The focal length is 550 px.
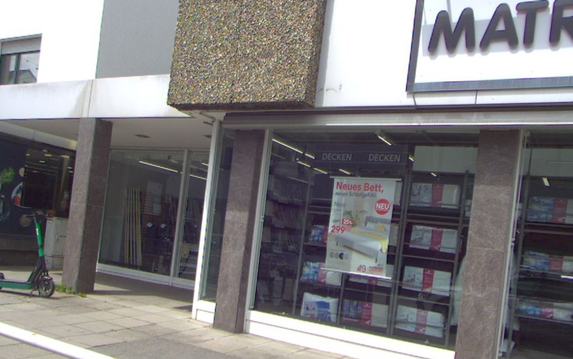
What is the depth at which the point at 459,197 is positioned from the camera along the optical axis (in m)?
7.23

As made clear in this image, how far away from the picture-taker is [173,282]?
1117 centimetres

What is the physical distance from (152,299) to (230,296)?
2621 millimetres

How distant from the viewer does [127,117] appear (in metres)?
8.83

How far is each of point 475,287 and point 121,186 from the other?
9434 millimetres

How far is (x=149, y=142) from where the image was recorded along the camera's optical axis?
10993mm

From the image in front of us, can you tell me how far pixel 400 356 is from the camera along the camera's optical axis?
6.37 metres

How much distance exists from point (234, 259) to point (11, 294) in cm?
383

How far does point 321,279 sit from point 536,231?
9.33ft

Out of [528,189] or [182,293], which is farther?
[182,293]

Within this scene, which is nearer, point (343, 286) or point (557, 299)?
point (557, 299)

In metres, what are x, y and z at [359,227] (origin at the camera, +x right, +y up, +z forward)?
(0.94, -0.59, 7.00)

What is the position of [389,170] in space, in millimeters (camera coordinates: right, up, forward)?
(1425, 117, 7686)

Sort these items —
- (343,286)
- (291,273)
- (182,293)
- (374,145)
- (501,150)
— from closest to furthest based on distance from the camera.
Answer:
(501,150)
(343,286)
(374,145)
(291,273)
(182,293)

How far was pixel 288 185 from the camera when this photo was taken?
31.7 ft

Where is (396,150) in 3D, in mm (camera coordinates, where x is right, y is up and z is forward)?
(1510, 370, 7709)

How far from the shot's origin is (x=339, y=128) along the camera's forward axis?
6.82 meters

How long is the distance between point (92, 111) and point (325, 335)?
17.5 feet

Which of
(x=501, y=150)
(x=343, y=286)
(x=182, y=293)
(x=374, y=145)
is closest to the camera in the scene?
(x=501, y=150)

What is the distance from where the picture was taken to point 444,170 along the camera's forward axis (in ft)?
24.1

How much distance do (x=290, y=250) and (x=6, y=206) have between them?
628 cm

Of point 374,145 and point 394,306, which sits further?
point 374,145

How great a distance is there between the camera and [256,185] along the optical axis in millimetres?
7542
